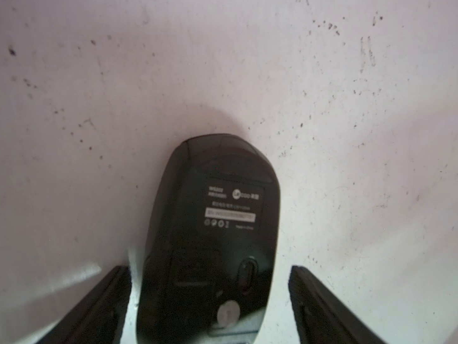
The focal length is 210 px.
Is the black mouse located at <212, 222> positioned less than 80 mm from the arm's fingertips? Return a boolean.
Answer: true
